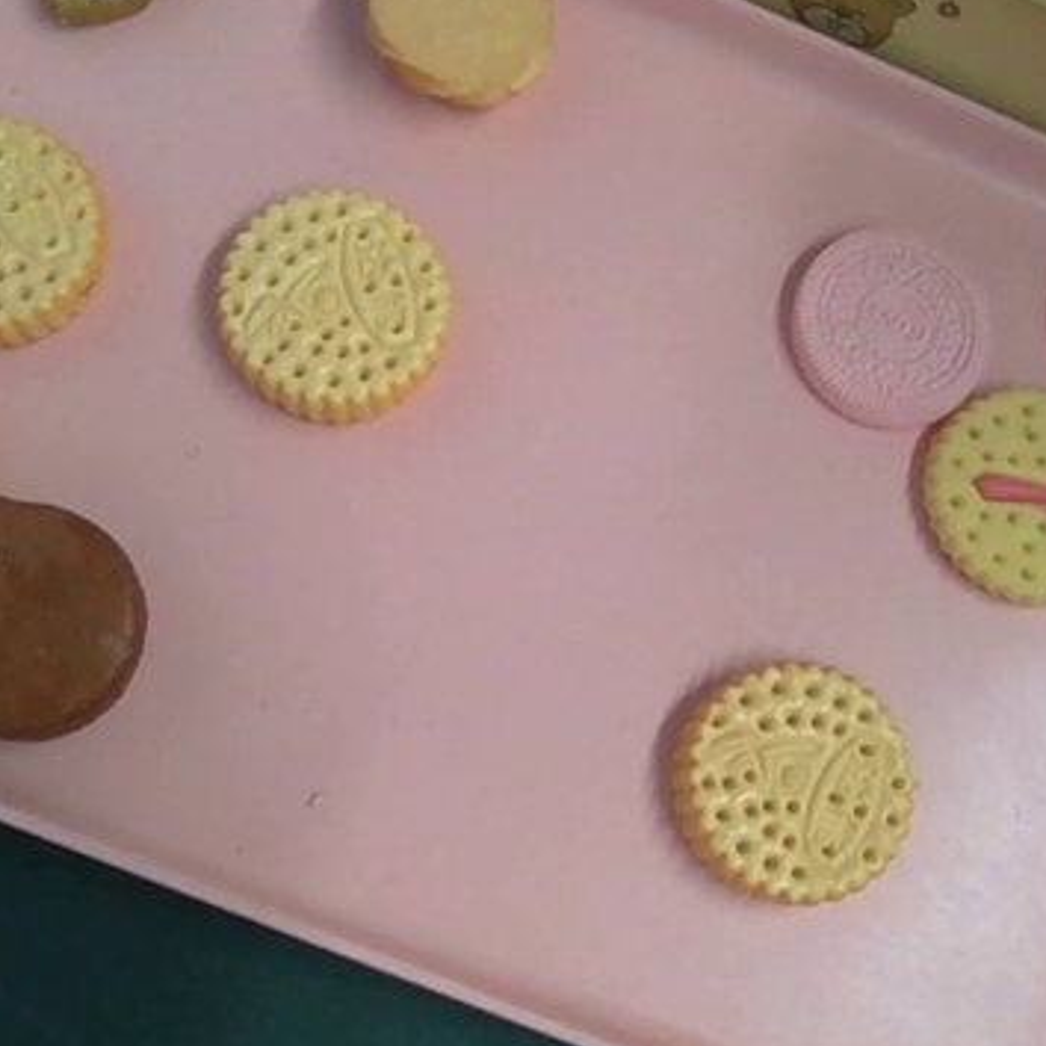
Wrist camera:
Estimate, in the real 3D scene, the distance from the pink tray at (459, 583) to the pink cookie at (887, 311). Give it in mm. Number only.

111

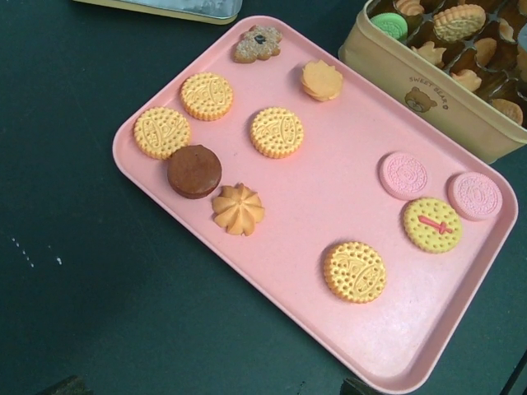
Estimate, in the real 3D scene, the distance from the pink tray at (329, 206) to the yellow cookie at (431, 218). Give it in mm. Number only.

86

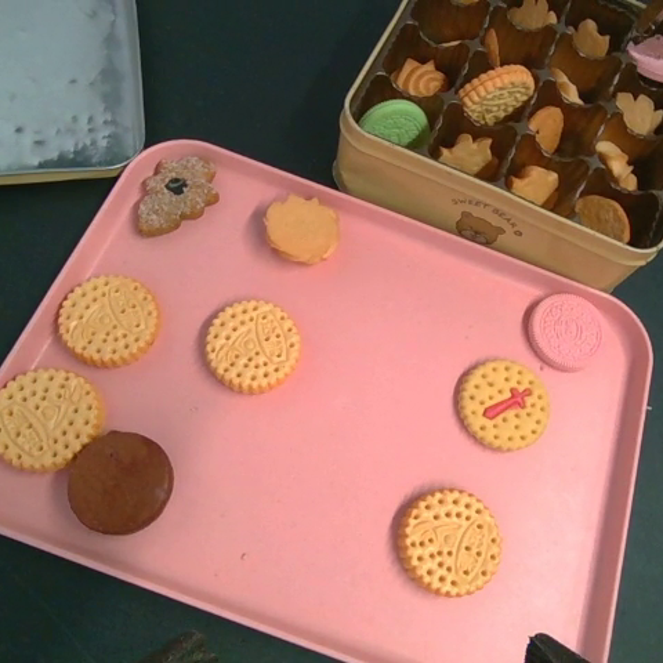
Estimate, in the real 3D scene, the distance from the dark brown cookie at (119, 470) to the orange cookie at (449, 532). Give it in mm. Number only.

150

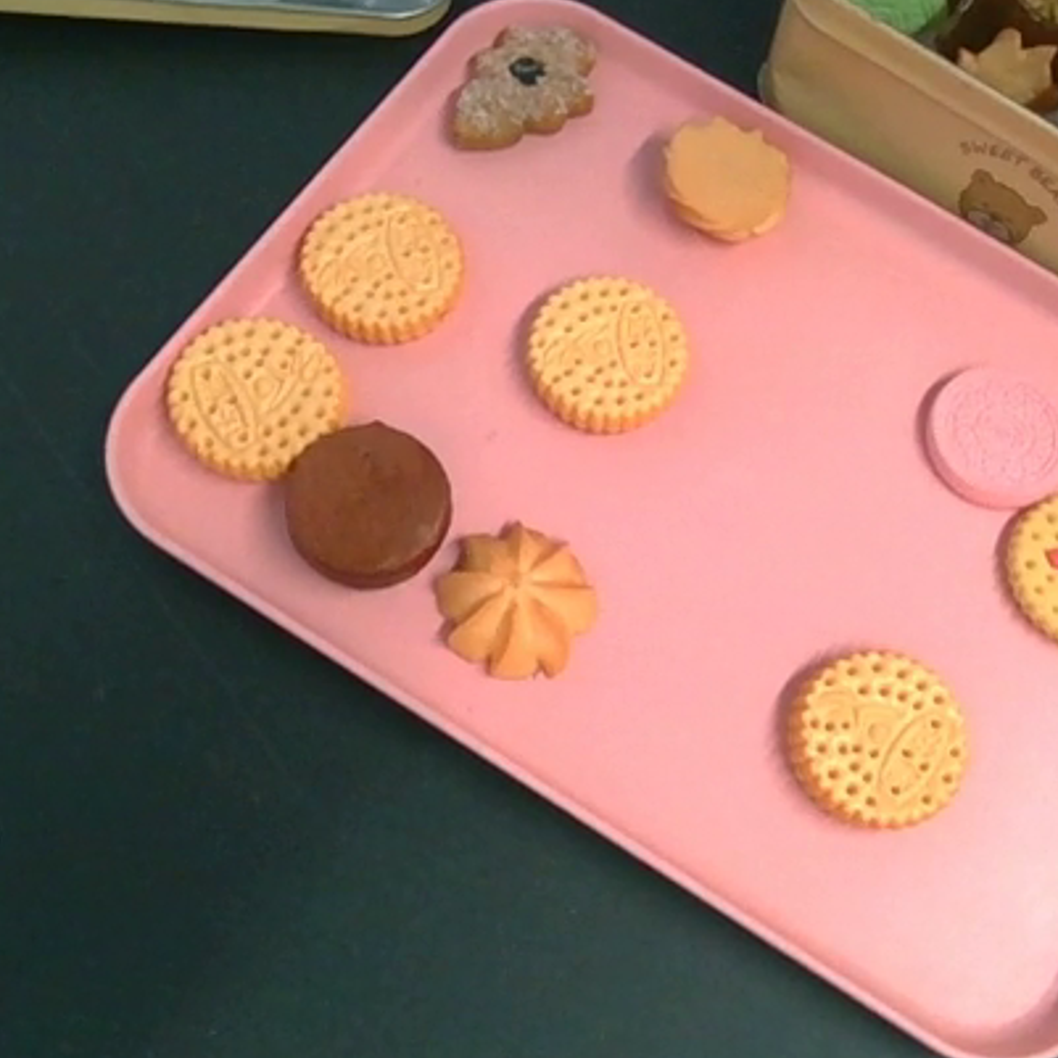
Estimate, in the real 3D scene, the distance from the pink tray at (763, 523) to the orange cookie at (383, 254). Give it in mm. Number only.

136

